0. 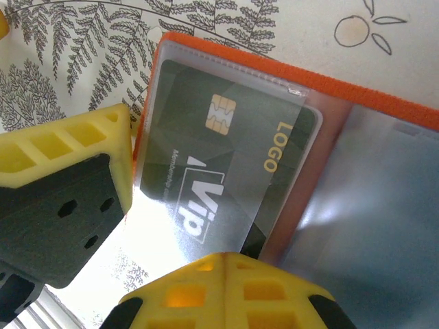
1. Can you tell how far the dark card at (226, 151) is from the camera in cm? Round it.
Approximately 9 cm.
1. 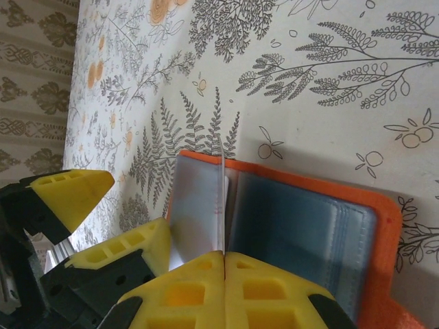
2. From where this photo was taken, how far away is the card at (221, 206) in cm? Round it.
Maybe 15 cm.
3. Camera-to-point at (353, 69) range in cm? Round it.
Depth: 10 cm.
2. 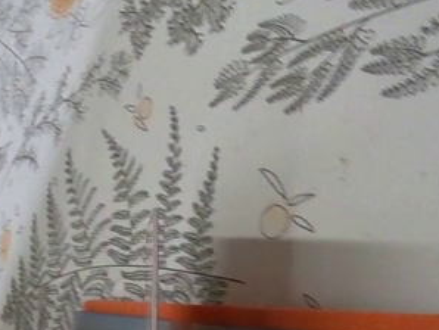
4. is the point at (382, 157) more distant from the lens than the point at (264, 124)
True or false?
False.
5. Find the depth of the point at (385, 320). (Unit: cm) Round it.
I'd say 10 cm.
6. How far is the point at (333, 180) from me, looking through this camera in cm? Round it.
Close to 12 cm.
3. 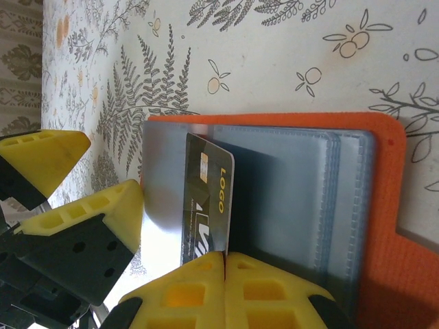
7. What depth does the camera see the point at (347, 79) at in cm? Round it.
I'd say 8 cm.
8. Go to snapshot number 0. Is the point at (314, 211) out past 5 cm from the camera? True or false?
True.
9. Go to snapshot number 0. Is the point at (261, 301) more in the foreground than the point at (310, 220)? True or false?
True.
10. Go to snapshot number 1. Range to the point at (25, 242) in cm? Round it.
About 18 cm.
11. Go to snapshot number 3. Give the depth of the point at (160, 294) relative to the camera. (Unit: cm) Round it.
About 6 cm from the camera.
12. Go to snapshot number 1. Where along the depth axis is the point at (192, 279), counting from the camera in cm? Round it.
Roughly 7 cm.
